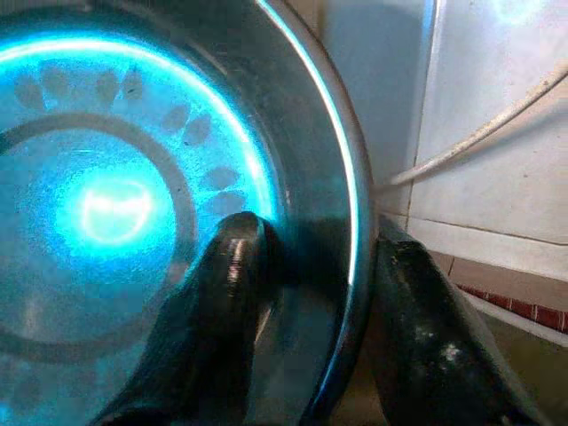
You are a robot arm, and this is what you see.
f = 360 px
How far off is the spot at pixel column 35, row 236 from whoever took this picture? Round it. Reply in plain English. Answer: The spot at pixel column 35, row 236 appears at a camera distance of 11 centimetres.
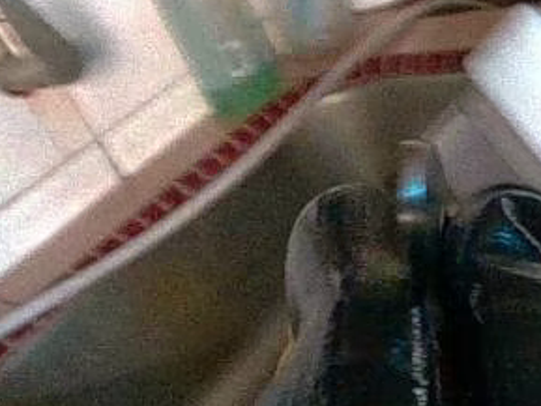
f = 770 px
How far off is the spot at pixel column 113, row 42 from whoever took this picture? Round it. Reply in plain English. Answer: The spot at pixel column 113, row 42 appears at a camera distance of 60 centimetres.
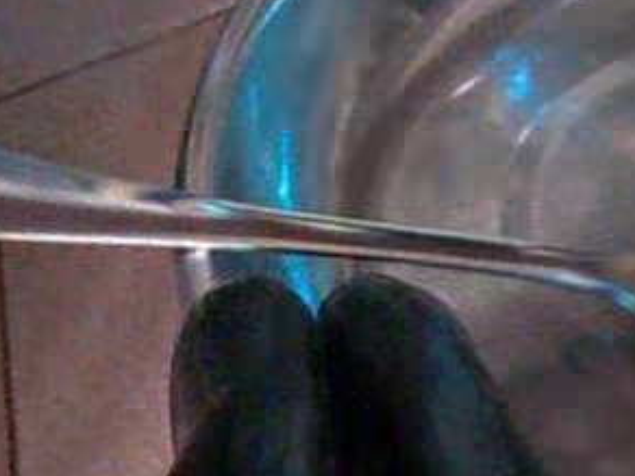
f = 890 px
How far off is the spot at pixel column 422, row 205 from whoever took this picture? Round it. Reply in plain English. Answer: The spot at pixel column 422, row 205 appears at a camera distance of 17 centimetres.
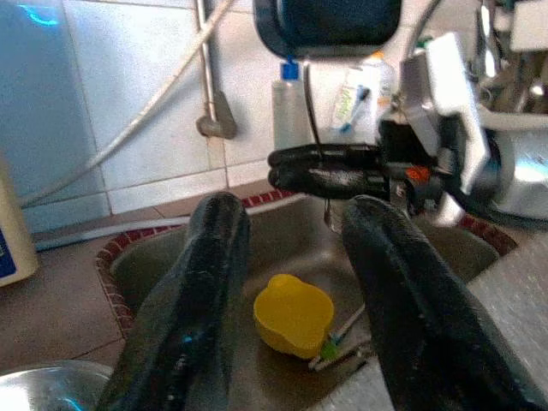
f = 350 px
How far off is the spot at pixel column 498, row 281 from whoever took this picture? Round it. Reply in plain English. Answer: The spot at pixel column 498, row 281 appears at a camera distance of 27 centimetres.
